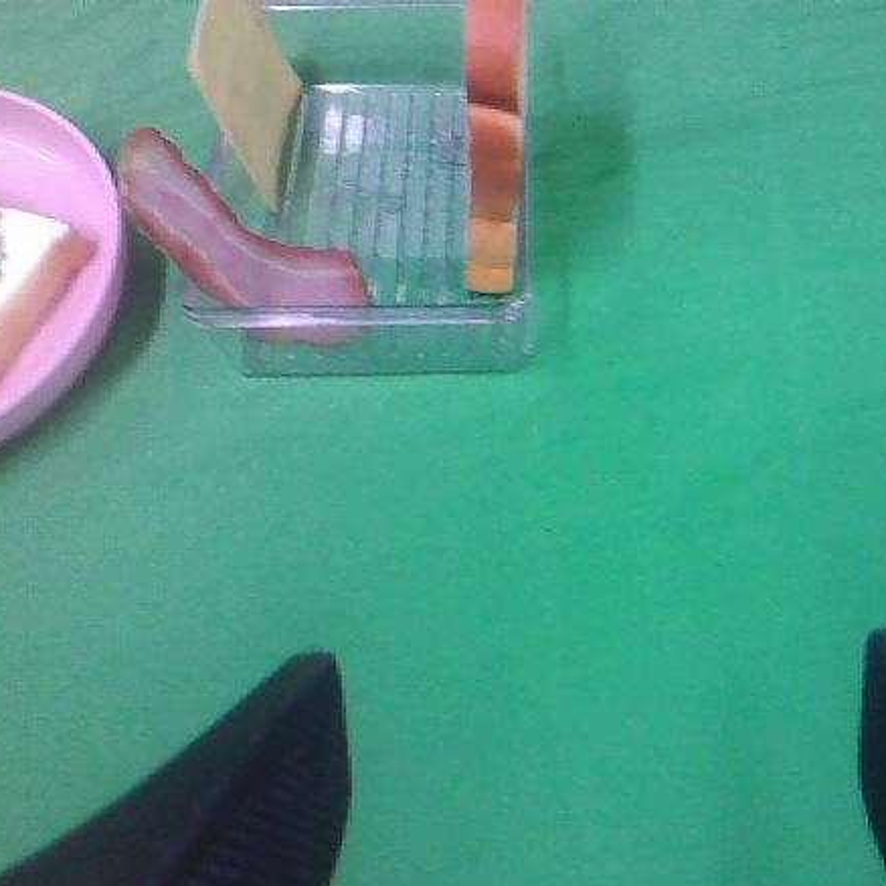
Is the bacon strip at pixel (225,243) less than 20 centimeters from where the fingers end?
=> no
